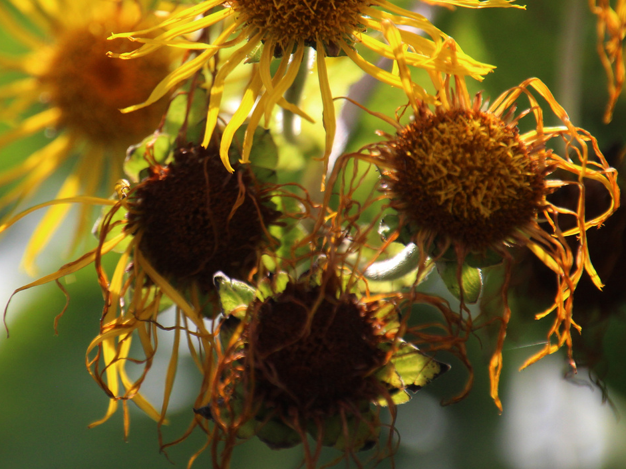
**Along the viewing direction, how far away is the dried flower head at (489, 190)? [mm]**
180 mm

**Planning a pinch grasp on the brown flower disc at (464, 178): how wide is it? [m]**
0.02 m

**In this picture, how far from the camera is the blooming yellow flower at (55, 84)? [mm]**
257 mm

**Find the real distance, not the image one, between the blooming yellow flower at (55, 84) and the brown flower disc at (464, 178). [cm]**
10 cm

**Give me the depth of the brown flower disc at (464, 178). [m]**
0.18 m

